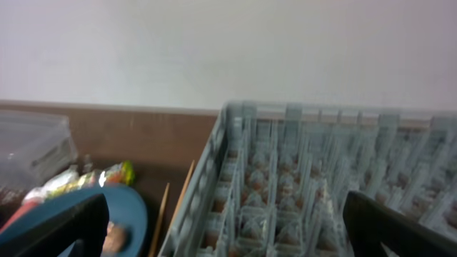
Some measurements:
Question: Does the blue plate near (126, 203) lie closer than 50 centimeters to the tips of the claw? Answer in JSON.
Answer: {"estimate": true}

